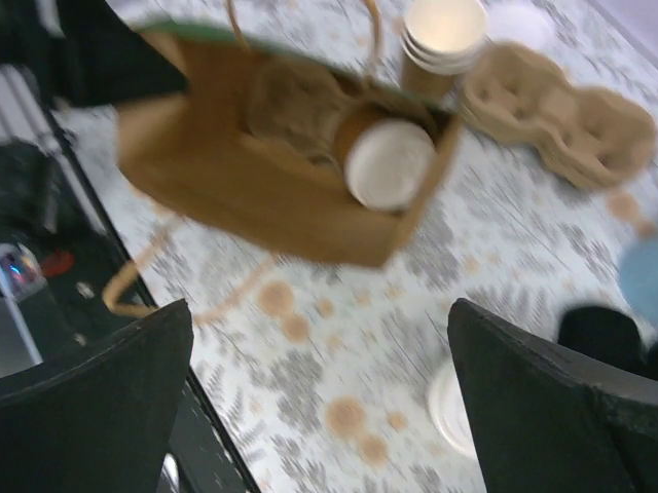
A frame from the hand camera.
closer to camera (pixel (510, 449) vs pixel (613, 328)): pixel (510, 449)
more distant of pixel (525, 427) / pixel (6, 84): pixel (6, 84)
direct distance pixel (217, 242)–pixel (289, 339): 13.9 centimeters
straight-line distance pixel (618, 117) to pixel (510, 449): 52.3 centimeters
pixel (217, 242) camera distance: 51.2 centimeters
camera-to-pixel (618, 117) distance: 49.9 centimeters
